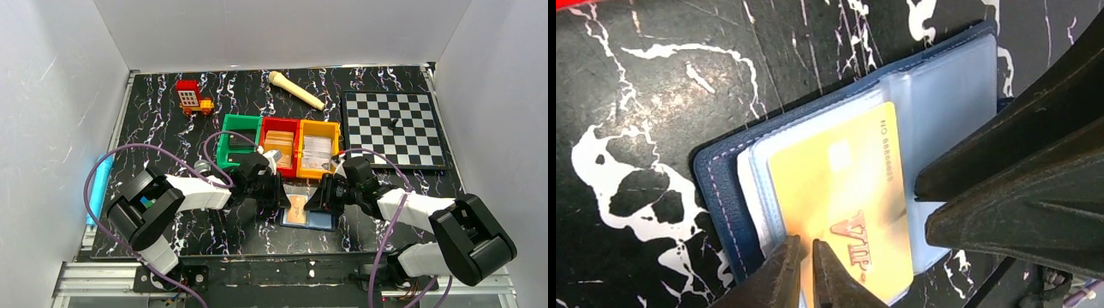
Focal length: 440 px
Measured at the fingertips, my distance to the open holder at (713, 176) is 0.040m.
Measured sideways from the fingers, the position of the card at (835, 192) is 0.011m to the right.
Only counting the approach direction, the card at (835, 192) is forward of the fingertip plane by 0.018m.
